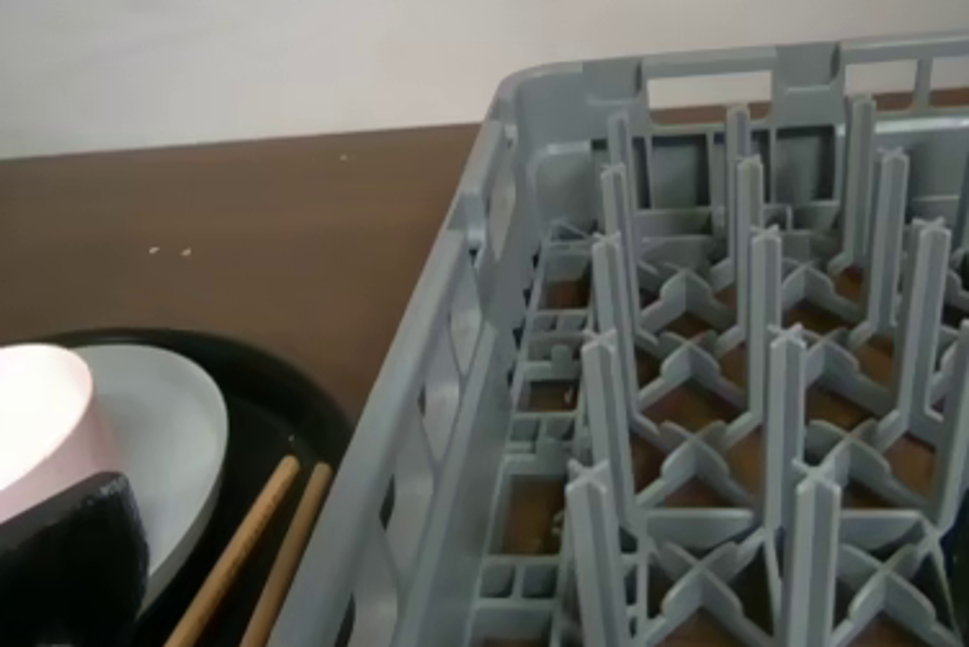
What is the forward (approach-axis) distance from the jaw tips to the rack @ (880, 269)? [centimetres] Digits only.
24.2

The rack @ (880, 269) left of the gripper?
No

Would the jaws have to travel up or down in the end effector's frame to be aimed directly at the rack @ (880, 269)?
down

